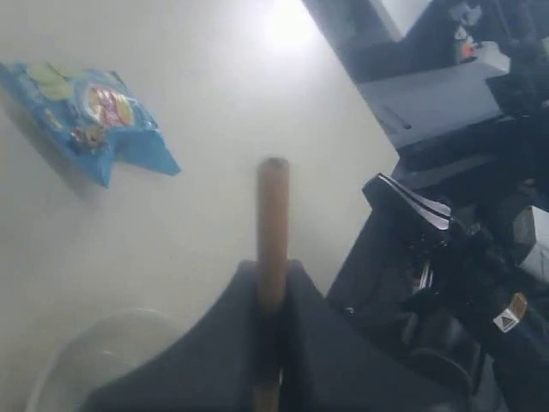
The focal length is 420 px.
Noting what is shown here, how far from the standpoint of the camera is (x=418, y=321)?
44.5 cm

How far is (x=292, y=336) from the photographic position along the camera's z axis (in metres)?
0.083

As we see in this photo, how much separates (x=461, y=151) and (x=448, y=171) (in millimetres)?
167

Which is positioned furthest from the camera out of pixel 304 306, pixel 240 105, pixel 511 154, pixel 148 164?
pixel 511 154

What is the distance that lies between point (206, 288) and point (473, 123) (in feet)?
5.358

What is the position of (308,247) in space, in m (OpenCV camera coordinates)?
(0.046, 0.080, 0.555)

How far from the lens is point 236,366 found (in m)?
0.065

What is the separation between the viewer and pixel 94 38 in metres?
0.442

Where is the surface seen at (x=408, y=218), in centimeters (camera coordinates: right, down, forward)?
(11.5, 2.7, 36.0)

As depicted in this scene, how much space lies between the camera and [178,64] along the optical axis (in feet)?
1.676

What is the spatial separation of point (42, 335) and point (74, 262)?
5.8cm

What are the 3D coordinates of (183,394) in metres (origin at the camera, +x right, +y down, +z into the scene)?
(-0.012, 0.027, 0.055)

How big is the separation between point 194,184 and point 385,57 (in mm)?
1428

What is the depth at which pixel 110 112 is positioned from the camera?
1.146 feet

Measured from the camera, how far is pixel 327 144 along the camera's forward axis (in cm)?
67.5

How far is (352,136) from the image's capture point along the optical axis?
74.2 centimetres

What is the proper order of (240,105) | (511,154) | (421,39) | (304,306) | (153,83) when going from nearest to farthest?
(304,306) < (153,83) < (240,105) < (421,39) < (511,154)

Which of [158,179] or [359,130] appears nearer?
[158,179]

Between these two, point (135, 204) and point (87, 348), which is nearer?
point (87, 348)

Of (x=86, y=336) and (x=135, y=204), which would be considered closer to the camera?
(x=86, y=336)

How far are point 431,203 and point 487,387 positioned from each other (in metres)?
0.189

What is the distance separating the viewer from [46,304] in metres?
0.321
